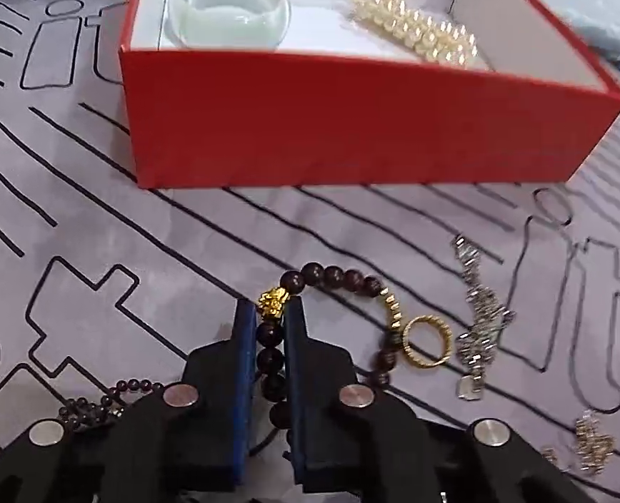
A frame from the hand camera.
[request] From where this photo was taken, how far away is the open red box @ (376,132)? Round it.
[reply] Looks like 16 centimeters.
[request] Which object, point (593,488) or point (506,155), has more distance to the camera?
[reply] Point (506,155), by depth.
